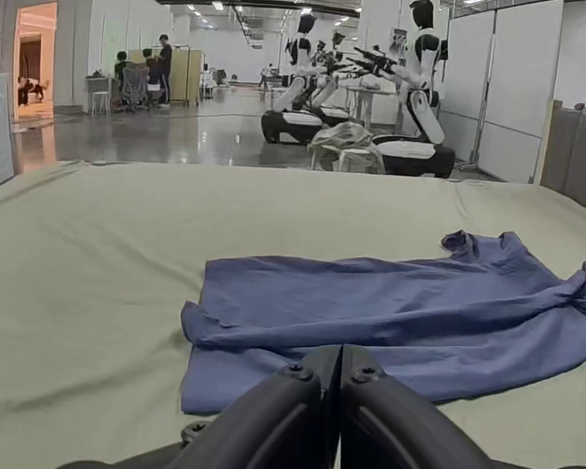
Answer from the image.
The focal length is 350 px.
Query: From the camera's point of view, which is nearer: point (560, 263) or point (117, 81)? Answer in JSON.
Result: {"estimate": "point (560, 263)"}
Query: I'm trying to figure out if point (73, 53) or point (560, 388) is closer to the camera. Which? Answer in JSON.
Result: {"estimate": "point (560, 388)"}
Query: What depth would a depth sensor at the camera report for point (451, 167) (feet)? Answer in JSON.
Result: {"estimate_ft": 8.7}
